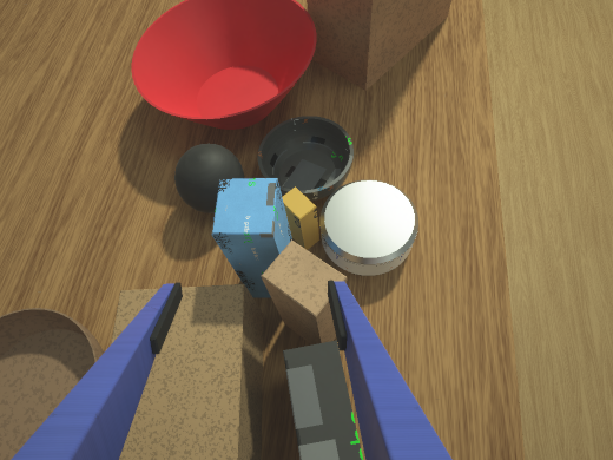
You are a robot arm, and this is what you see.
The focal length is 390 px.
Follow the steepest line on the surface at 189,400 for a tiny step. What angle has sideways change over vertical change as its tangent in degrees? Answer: 90°
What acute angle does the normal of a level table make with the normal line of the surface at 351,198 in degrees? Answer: 0°
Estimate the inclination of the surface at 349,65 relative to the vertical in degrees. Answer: 0°
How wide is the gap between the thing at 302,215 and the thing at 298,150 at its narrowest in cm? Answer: 0.8 centimeters
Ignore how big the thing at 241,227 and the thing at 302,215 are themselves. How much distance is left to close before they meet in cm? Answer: 0.9 centimeters
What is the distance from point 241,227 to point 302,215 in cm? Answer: 8.6 centimeters
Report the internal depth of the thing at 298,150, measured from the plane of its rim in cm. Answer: 3.1 centimeters
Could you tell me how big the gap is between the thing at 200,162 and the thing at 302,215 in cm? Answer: 5.3 centimeters
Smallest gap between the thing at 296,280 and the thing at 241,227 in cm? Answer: 0.8 centimeters
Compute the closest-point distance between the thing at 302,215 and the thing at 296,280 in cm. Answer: 4.5 centimeters
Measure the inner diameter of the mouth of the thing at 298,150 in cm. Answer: 8.5 centimeters
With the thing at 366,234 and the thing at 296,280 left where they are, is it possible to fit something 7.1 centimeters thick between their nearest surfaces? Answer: no
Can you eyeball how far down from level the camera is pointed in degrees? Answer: 62°
